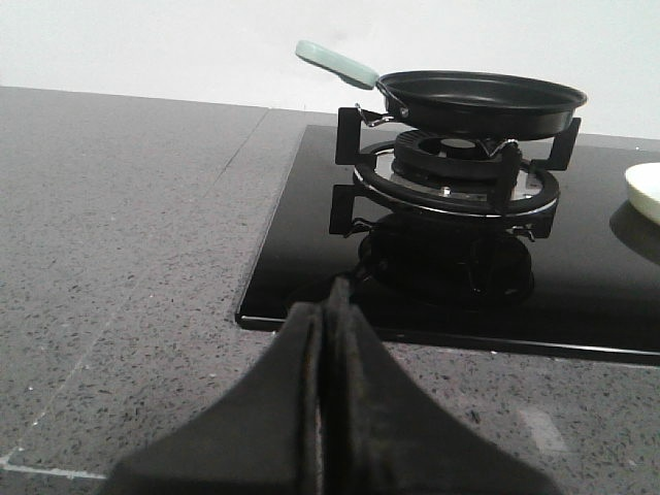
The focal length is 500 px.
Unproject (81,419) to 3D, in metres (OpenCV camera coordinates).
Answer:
(-0.093, 0.073, 0.192)

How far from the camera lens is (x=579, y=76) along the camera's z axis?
26.99 inches

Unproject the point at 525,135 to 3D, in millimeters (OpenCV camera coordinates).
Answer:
(138, -63, 361)

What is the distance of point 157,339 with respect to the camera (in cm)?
23.7

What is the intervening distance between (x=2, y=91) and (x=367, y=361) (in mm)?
786

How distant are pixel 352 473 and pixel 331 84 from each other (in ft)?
2.240

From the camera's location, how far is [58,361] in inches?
8.64

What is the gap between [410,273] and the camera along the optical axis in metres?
0.302

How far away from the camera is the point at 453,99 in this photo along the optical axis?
49.5 cm

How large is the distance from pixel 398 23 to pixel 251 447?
2.237 ft

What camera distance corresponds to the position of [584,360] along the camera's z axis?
0.246m

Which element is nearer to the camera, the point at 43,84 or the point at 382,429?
the point at 382,429

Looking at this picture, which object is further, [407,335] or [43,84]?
[43,84]

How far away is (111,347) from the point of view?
23.0 centimetres

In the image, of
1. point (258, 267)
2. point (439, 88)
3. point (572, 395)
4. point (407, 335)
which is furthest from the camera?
point (439, 88)

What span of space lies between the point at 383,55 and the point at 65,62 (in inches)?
17.19

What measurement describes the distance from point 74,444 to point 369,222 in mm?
237

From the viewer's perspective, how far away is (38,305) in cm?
25.5

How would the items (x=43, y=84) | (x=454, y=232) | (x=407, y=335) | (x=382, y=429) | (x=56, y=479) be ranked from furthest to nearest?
(x=43, y=84)
(x=454, y=232)
(x=407, y=335)
(x=56, y=479)
(x=382, y=429)

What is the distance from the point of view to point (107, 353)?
0.226m

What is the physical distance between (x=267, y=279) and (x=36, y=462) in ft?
0.455

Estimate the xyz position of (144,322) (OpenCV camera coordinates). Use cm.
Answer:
(-9.1, 4.8, 24.8)
